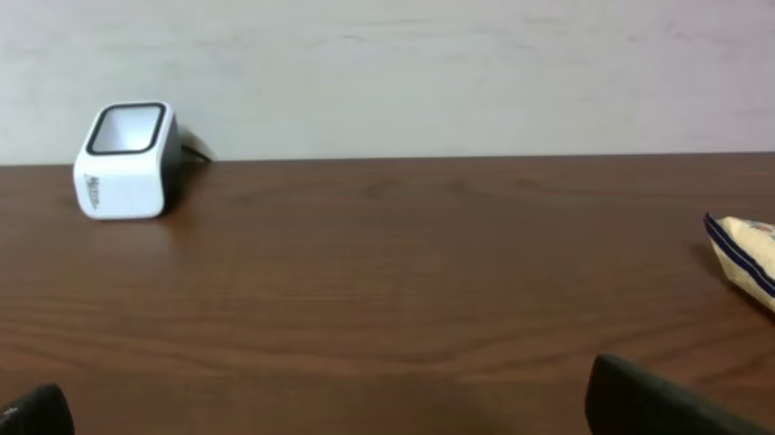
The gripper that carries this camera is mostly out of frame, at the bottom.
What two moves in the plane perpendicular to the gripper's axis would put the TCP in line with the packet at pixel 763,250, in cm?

right 29.4 cm, down 7.8 cm

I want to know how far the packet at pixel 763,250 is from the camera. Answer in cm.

about 33.0 cm

